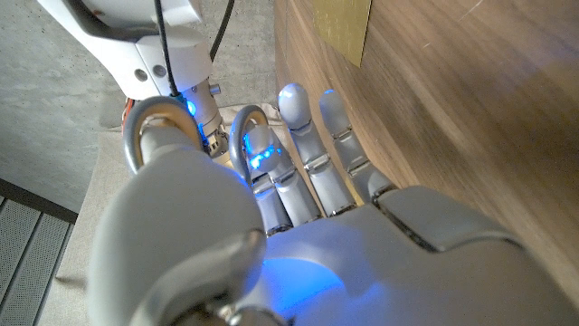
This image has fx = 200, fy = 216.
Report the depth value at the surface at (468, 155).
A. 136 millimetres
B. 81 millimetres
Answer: A
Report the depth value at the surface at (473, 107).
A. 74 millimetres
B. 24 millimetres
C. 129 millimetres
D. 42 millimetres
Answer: C
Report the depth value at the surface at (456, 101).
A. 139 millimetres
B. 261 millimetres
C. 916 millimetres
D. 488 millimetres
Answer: A
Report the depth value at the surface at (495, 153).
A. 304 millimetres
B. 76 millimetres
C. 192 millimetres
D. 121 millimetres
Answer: D
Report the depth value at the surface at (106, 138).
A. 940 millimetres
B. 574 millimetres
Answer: A
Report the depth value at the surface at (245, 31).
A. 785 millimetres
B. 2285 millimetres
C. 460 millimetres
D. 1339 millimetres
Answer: A
